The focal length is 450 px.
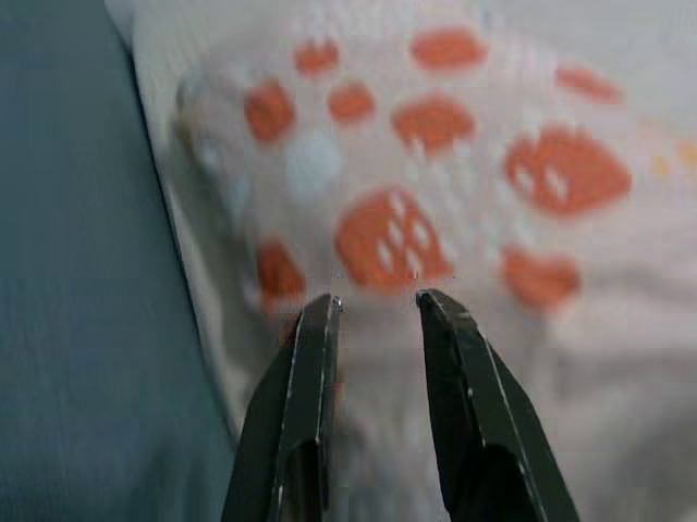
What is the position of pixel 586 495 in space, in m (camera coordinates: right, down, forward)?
(0.112, 0.114, 0.210)

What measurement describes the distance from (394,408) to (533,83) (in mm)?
248

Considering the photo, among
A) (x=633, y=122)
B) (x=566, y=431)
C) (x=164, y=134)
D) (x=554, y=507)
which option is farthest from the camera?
(x=164, y=134)

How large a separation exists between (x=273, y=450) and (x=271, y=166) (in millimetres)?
292

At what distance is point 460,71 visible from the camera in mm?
339

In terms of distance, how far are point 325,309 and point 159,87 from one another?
587 millimetres

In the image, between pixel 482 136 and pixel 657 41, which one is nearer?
pixel 482 136

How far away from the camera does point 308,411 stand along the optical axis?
7.1cm

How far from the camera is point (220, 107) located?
0.395m

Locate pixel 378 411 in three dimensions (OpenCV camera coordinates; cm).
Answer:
(1.4, 8.4, 24.2)

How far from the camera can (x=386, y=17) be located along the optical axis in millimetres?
405

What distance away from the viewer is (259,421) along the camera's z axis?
7.1 cm

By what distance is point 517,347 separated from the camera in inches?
8.71

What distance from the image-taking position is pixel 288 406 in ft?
0.238

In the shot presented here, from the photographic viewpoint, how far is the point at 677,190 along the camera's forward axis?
26.7 centimetres

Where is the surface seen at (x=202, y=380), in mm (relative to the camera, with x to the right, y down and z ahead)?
(-122, 100, 360)

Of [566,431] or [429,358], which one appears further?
[566,431]

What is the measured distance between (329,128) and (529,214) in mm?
159

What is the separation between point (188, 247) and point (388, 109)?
23.9 centimetres

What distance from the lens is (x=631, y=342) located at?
218mm

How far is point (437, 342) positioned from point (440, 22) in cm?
36.6

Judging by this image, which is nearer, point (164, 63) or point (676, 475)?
point (676, 475)

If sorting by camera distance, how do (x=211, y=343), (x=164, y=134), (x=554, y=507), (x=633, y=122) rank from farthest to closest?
(x=164, y=134)
(x=211, y=343)
(x=633, y=122)
(x=554, y=507)
